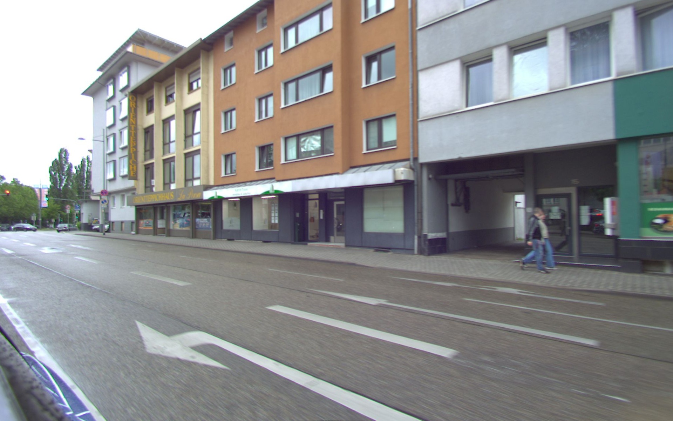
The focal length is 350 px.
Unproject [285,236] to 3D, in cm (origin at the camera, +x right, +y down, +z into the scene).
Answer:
(-242, 140, 1849)

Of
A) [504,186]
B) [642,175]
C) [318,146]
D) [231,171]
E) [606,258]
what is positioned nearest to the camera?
[642,175]

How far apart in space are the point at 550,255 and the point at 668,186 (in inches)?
152

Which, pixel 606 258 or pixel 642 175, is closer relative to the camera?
pixel 642 175

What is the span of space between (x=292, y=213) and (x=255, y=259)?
4605 millimetres

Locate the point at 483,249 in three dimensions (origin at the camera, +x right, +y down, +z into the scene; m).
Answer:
(6.62, 1.72, 15.25)

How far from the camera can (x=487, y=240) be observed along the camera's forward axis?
17.9 meters

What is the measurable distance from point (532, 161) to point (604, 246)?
4.33 meters

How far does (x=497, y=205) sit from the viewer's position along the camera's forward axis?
19331 mm

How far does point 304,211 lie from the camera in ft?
61.2

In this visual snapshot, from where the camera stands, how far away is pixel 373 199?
14852 mm

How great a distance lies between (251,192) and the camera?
18739 millimetres

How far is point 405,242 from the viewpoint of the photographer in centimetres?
1370

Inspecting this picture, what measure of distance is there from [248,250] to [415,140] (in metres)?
9.41

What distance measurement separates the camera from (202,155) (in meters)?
23.6

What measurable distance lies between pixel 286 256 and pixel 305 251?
108 cm

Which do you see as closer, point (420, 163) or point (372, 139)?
point (420, 163)

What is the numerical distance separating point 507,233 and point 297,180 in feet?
42.3

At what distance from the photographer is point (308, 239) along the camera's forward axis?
18628 mm

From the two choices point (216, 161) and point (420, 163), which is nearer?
point (420, 163)

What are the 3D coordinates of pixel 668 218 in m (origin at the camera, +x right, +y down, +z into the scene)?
(8.54, 0.23, 8.85)

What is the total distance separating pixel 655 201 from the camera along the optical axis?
29.6 ft

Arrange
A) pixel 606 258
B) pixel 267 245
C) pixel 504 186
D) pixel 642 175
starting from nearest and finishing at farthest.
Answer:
pixel 642 175 < pixel 606 258 < pixel 267 245 < pixel 504 186
